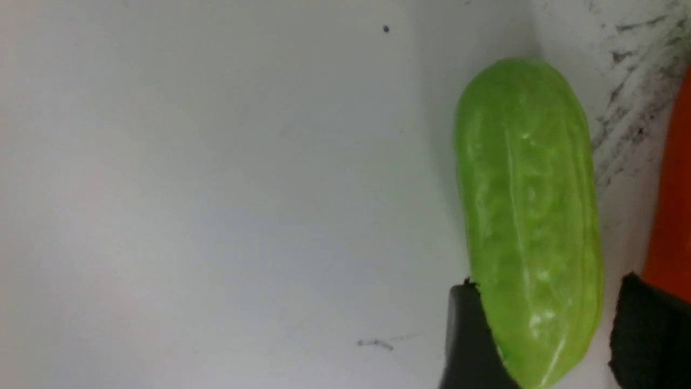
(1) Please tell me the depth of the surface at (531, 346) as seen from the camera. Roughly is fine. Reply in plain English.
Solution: Roughly 18 cm from the viewpoint.
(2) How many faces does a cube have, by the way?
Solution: Six faces
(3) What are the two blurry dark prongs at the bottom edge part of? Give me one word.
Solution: Gripper
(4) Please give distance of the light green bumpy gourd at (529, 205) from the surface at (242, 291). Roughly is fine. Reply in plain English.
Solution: 13 cm or so.
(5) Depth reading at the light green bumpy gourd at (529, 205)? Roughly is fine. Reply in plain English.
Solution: It's about 17 cm away.
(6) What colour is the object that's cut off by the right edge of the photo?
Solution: It is a reddish orange.
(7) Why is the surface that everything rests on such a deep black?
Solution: It isn't black; it's pale greyish white.
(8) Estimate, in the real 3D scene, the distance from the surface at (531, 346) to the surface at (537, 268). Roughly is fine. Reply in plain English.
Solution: Roughly 3 cm in a straight line.
